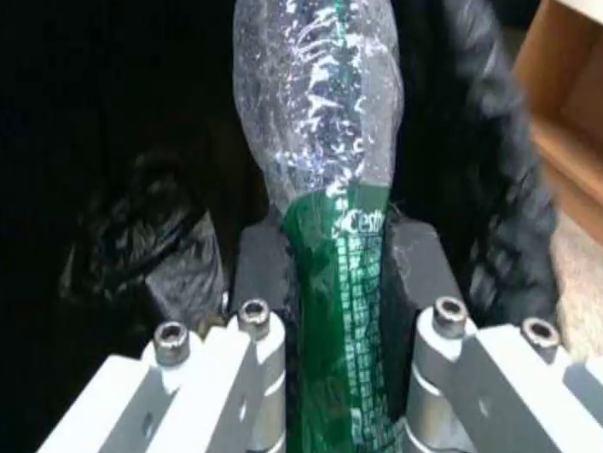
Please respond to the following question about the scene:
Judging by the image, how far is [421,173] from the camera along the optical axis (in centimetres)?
16.1

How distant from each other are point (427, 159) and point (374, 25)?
0.060 metres

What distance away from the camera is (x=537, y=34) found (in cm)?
93.8

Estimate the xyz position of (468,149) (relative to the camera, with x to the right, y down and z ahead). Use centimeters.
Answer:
(5.7, -2.0, 14.3)

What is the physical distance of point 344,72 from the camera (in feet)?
0.349

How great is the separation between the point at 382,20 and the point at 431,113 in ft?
0.165

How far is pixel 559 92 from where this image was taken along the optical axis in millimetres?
1128

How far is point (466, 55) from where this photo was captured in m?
0.138

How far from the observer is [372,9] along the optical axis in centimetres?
10.8

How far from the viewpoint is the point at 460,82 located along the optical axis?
14.1 cm

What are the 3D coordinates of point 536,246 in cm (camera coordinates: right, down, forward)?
(7.1, 0.4, 12.8)

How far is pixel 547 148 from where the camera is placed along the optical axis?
933 mm

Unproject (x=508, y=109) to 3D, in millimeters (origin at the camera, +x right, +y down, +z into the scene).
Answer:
(65, -28, 132)

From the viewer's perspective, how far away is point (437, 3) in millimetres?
142
